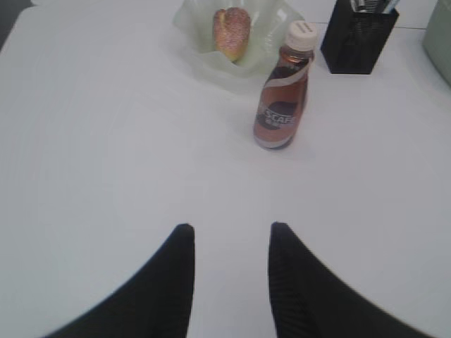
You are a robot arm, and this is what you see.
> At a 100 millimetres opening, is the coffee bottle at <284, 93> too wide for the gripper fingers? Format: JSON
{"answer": false}
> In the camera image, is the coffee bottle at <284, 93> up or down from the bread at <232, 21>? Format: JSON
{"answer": "down"}
